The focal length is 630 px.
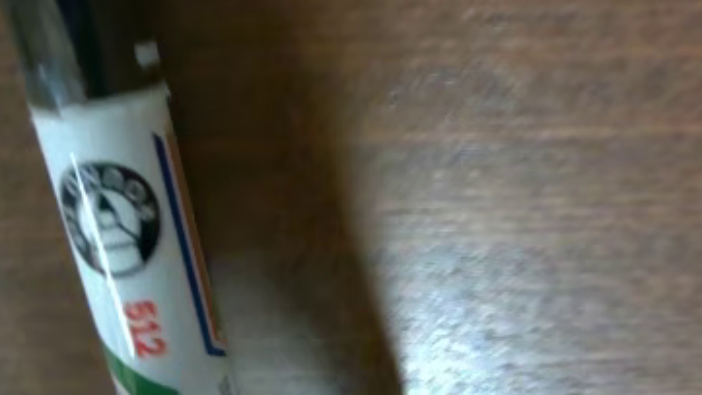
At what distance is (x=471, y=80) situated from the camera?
83 mm

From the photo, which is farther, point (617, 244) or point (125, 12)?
point (617, 244)

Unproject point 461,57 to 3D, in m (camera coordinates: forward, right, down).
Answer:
(0.082, 0.014, -0.017)

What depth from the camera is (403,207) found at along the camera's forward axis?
0.287 feet

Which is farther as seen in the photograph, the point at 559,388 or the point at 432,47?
the point at 559,388

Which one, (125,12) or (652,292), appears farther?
(652,292)

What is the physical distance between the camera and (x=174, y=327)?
0.074 m

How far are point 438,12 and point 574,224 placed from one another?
3.6 centimetres

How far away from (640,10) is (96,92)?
6.6 centimetres

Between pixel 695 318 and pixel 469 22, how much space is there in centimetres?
5.8

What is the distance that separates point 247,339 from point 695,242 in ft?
0.215

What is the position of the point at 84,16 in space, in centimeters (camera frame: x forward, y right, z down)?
(6.2, -2.7, -1.8)

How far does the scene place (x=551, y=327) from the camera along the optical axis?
9.7 centimetres

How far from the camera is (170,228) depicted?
7.1cm

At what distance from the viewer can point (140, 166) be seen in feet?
0.220

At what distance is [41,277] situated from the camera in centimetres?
8.2

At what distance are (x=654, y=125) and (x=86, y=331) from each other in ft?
0.272

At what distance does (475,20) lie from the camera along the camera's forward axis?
0.265 feet

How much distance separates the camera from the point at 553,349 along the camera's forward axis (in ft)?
0.324

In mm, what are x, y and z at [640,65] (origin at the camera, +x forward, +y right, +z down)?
(86, 37, -17)
